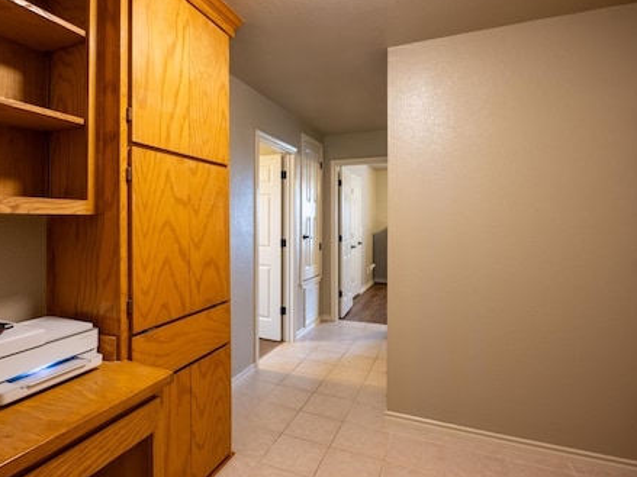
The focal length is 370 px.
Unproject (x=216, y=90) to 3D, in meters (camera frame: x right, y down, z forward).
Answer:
(-0.53, -0.76, 1.83)

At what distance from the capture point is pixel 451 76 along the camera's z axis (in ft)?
7.47

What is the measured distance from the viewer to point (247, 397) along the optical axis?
2.73 metres

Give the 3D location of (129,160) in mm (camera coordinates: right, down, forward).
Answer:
(-724, -300, 1327)

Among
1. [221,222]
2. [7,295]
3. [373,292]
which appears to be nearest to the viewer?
[7,295]

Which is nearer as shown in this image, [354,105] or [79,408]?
[79,408]

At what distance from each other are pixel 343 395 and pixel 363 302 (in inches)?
126

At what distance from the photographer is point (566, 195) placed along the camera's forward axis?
7.08 ft

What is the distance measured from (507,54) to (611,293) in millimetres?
1382

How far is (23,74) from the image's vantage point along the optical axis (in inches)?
50.4

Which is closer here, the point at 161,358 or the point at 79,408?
the point at 79,408

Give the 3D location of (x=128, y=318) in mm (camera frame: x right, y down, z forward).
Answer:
(-726, 301, 1349)

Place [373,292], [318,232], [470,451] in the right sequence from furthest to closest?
[373,292], [318,232], [470,451]

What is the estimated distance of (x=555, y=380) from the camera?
2.24 m

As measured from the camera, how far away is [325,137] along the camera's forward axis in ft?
15.6

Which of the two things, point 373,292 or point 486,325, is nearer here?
point 486,325

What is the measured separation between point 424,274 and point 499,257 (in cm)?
41

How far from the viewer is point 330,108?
3.62 meters

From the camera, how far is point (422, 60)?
2.32 m

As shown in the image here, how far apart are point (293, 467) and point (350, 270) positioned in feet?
12.3

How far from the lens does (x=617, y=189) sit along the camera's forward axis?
2098mm

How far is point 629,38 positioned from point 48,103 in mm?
2756

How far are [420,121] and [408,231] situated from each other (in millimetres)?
673
